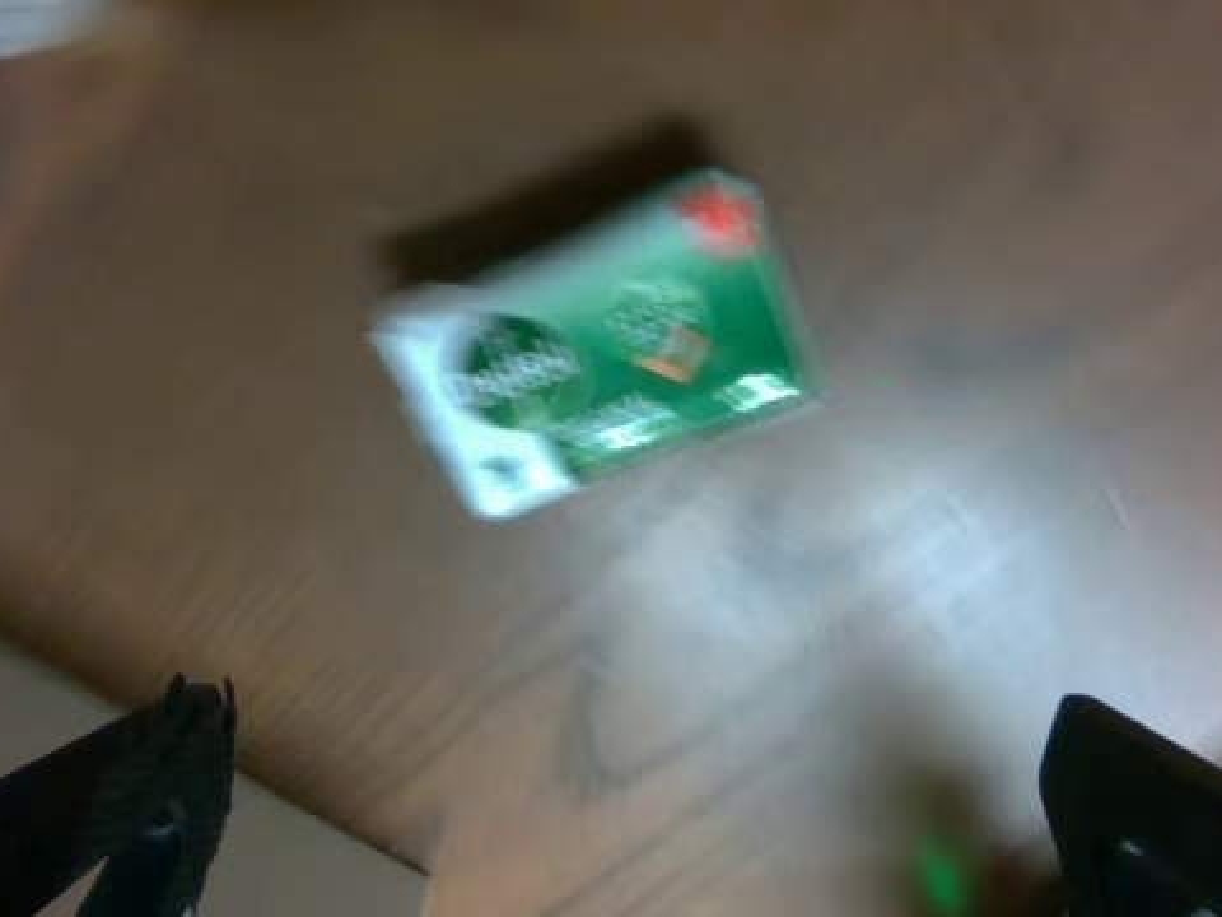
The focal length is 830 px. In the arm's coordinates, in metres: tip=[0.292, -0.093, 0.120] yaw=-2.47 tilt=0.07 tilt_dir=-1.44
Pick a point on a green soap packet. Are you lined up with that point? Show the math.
Green soap packet: pixel (609, 352)
Going straight down, the gripper lands at: (621, 442)
Offset right in the image ≈ -0.002 m
Offset up in the image ≈ 0.021 m
Image right, in the arm's axes = (cos(yaw), sin(yaw)) = (cos(-2.47), sin(-2.47)) = (-0.783, -0.622)
Image up, in the arm's axes = (-sin(yaw), cos(yaw)) = (0.622, -0.783)
Move = offset right × image right + offset up × image up = -0.002 × (-0.783, -0.622) + 0.021 × (0.622, -0.783) = (0.015, -0.015) m
New position = tip + move = (0.292, -0.093) + (0.015, -0.015) = (0.307, -0.108) m
Distance to move = √(0.015² + (-0.015)²) = 0.021 m
Lined up (within 0.02 m)? 0.021 ≥ 0.02, so no
